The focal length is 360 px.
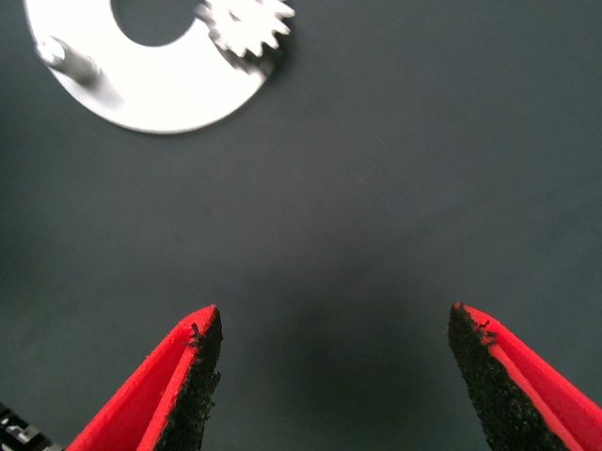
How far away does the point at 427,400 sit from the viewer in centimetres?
20.9

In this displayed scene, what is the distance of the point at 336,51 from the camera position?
7.42 inches

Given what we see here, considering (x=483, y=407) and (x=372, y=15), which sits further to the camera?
(x=372, y=15)

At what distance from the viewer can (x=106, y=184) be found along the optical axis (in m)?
0.20

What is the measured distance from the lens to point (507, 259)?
0.20m

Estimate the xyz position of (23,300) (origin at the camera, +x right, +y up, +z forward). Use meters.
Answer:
(-0.161, -0.038, 0.203)

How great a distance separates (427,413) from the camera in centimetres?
20.9

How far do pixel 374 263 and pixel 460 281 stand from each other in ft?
0.16

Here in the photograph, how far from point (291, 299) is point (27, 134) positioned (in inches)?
6.64

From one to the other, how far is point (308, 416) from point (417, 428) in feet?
0.21

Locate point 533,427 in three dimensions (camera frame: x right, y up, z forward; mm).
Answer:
(41, -35, 64)

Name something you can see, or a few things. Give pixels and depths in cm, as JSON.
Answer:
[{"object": "seated gear", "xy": [246, 28], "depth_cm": 17.3}, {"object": "disc", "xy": [161, 94], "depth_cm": 18.6}, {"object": "bare pin", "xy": [66, 58], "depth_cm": 16.6}]

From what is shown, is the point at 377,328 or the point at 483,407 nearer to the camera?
the point at 483,407

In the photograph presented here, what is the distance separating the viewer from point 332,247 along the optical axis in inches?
7.84

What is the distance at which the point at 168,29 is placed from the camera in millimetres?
187

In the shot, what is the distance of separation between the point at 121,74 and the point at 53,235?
9.6 centimetres

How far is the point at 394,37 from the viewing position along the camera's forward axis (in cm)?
18.8
